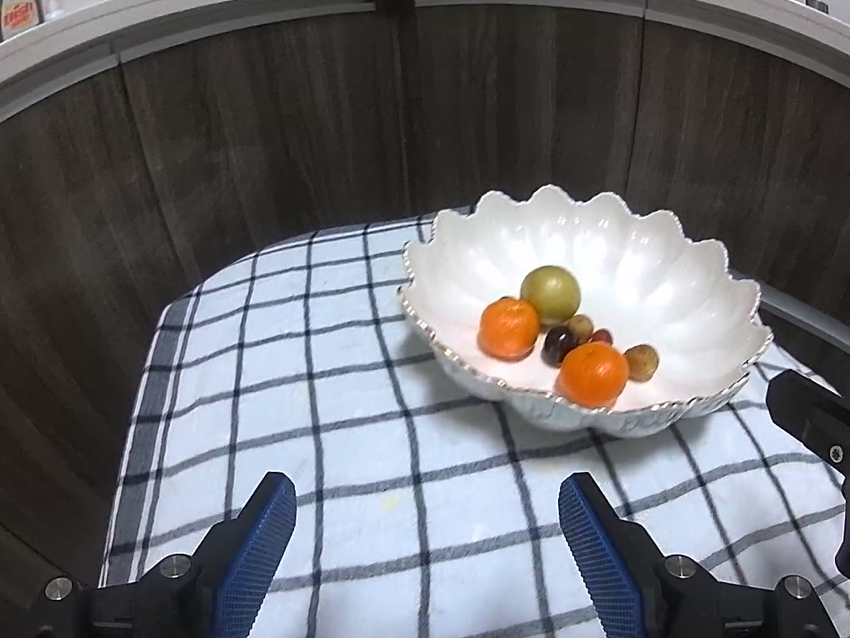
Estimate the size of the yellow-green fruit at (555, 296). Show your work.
True size ≈ 4.6 cm
Endpoints: (533, 270), (571, 316)
Size in the image = √((571 - 533)² + (316 - 270)²) = 60 px
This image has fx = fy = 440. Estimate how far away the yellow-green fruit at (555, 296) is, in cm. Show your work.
Distance from the camera = focal length · true size / size in the image = 440 · 4.6 / 60 = 33.7 cm
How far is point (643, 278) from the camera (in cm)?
37.7
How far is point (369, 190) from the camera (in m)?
0.696
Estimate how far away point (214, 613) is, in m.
0.065
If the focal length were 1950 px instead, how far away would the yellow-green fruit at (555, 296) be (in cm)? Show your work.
Distance from the camera = focal length · true size / size in the image = 1950 · 4.6 / 60 = 149.5 cm
